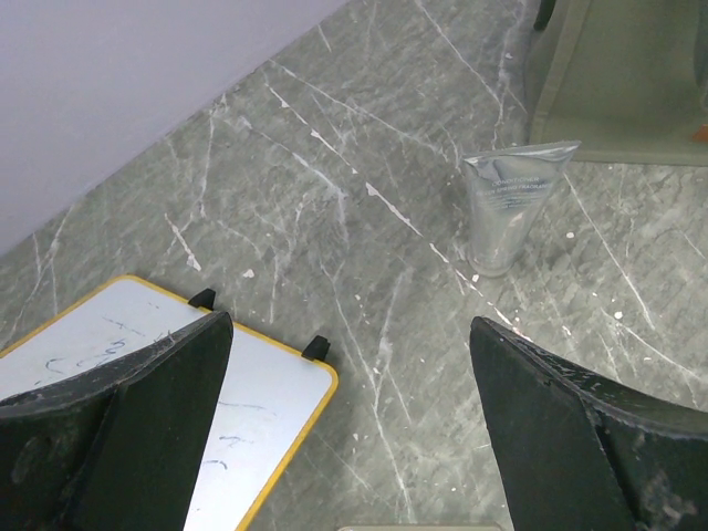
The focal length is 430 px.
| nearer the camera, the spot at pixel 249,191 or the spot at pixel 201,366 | the spot at pixel 201,366 |
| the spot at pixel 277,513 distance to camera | 0.42 m |
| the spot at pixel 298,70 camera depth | 0.62 m |
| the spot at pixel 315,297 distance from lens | 0.49 m |
